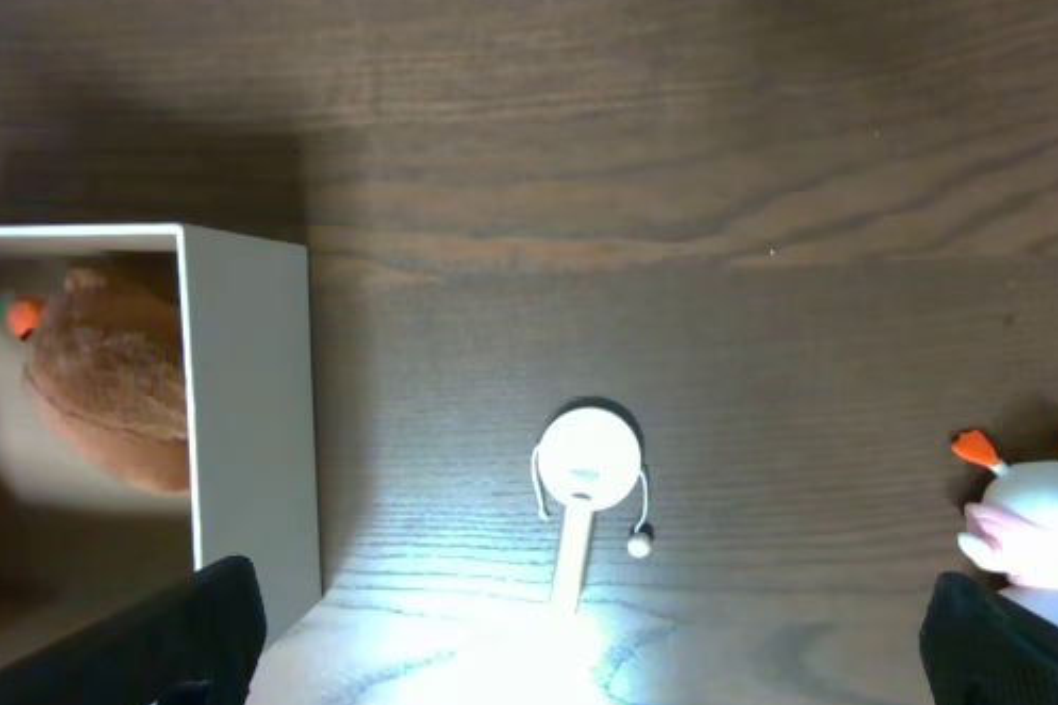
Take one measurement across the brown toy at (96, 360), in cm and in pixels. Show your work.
True size ≈ 8.8 cm
Edge pixels: (91, 270), (102, 468)
Size in the image = √((102 − 91)² + (468 − 270)²) = 198 px
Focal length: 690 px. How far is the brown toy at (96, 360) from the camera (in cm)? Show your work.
Distance from the camera = focal length × true size ÷ size in the image = 690 × 8.8 ÷ 198 = 30.7 cm
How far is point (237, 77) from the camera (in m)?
0.347
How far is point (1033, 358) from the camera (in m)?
0.328
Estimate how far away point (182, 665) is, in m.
0.079
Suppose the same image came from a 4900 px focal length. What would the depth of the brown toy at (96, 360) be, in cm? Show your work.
Distance from the camera = focal length × true size ÷ size in the image = 4900 × 8.8 ÷ 198 = 217.8 cm
